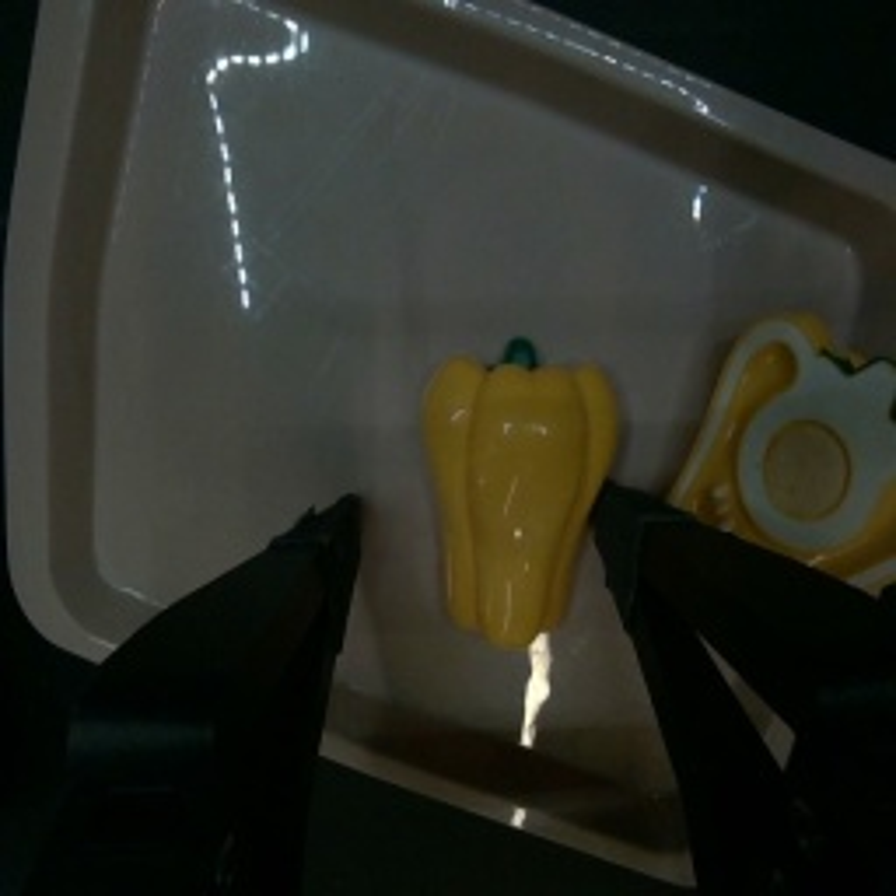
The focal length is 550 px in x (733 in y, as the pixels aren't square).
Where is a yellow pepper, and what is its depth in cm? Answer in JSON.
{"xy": [519, 484], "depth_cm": 14.0}
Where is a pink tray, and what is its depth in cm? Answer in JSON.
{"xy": [316, 316], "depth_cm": 15.6}
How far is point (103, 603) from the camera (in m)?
0.170
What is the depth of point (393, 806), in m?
0.186
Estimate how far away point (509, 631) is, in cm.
14.8
